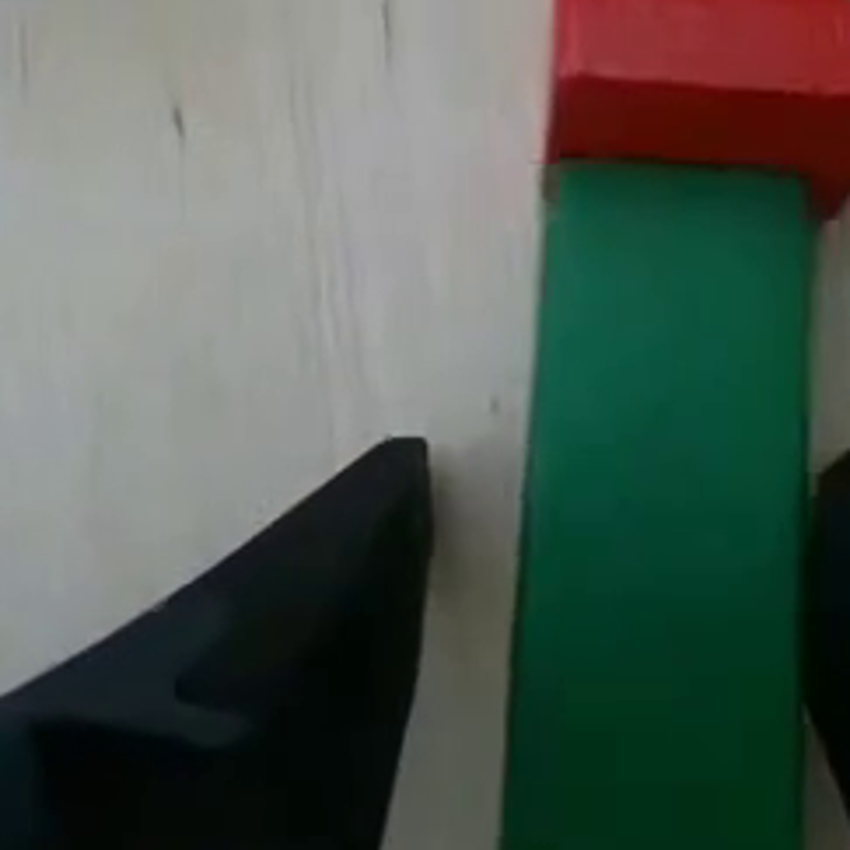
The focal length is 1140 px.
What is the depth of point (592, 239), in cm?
9.1
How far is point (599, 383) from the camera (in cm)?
8.8
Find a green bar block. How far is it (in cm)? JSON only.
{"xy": [652, 781], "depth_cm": 8.2}
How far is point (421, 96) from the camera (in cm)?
11.3
